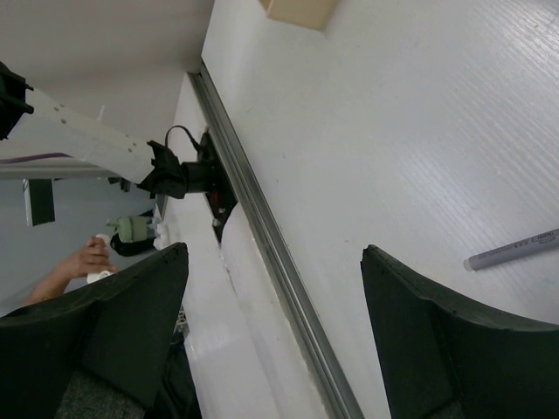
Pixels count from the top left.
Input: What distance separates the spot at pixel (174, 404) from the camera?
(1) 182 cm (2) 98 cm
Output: 2
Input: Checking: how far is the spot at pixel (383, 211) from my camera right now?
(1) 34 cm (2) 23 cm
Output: 1
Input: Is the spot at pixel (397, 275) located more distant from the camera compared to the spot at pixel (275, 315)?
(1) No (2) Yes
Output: 1
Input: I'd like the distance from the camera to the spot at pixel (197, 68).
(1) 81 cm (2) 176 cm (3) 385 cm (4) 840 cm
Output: 1
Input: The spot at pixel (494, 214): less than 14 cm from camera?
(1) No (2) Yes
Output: 1
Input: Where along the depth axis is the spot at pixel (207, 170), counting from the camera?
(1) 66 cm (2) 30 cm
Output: 1
